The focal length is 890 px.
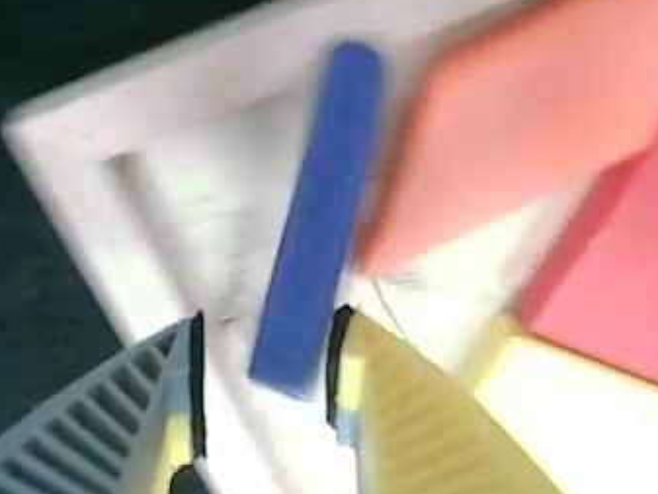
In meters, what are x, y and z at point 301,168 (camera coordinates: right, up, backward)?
(-0.004, 0.011, -0.129)

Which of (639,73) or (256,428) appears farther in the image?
(256,428)

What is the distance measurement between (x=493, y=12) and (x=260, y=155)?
0.130 feet

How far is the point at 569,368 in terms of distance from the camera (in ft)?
0.507

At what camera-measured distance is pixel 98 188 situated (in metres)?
0.135

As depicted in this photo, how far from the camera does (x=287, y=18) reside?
124 mm

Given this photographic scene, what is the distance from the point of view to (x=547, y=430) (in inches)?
6.35

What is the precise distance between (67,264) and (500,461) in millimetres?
79

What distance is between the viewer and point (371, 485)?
9.7 centimetres

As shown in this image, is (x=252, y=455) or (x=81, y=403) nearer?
(x=81, y=403)

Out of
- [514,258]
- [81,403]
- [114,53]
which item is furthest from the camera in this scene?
[514,258]

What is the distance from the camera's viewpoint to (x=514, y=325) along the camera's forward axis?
15.2 centimetres

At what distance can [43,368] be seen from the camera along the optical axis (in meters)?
0.154

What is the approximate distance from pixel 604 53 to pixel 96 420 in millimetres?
85

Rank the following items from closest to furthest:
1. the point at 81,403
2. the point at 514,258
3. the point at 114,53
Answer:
1. the point at 81,403
2. the point at 114,53
3. the point at 514,258

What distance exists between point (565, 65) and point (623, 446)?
73 mm

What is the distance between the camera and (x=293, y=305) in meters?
0.132

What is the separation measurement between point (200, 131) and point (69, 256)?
0.032 meters

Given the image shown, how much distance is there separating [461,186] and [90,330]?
0.067 m

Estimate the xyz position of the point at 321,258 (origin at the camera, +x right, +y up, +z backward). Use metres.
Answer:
(-0.001, -0.002, -0.131)

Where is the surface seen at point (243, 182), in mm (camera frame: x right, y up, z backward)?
(-13, 10, -138)

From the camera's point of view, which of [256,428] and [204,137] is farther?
[256,428]

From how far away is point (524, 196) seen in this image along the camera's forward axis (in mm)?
138
